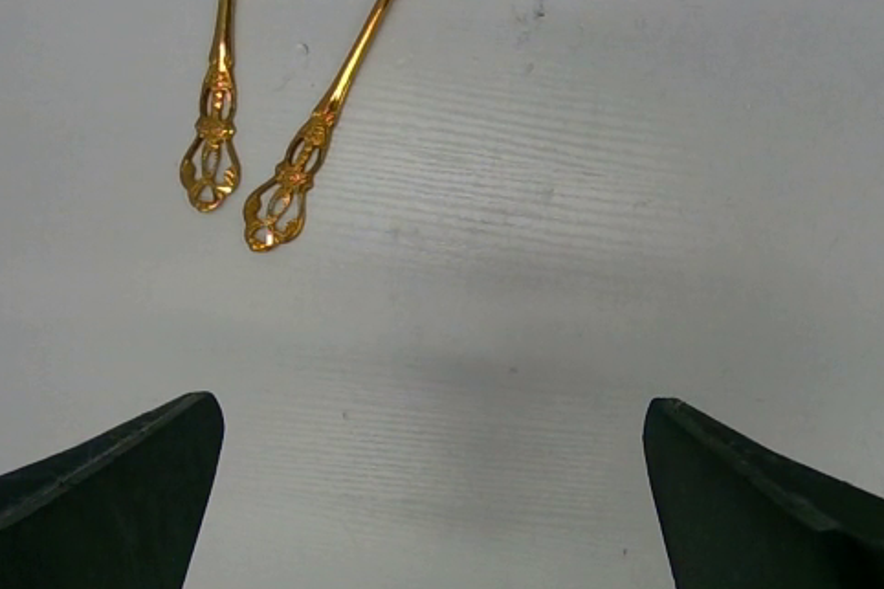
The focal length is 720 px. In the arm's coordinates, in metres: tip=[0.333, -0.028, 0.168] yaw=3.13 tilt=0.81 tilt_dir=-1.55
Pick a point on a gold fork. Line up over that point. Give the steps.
Gold fork: at (285, 206)
Spot straight below the gripper: (458, 342)
Gap right in the picture: about -0.073 m
Gap up in the picture: about 0.056 m
Picture right, in the arm's axes = (cos(yaw), sin(yaw)) = (cos(3.13), sin(3.13)) = (-1.000, 0.012)
Picture up, in the arm's axes = (-sin(yaw), cos(yaw)) = (-0.012, -1.000)
Move = gap right * picture right + gap up * picture up = -0.073 * (-1.000, 0.012) + 0.056 * (-0.012, -1.000) = (0.072, -0.057) m
Goal = tip + move = (0.333, -0.028) + (0.072, -0.057) = (0.405, -0.085) m
Length of the move = sqrt(0.072^2 + (-0.057)^2) = 0.092 m
Lined up before moving (within 0.02 m)? 0.092 >= 0.02, so no
